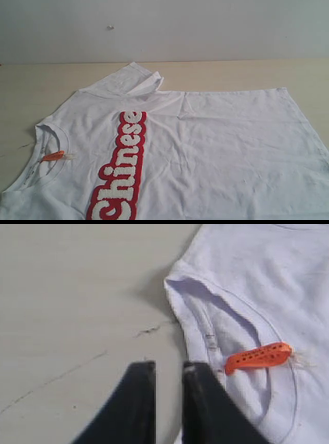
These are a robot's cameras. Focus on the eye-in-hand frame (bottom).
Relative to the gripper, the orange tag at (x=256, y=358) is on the right.
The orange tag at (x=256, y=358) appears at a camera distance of 345 millimetres.
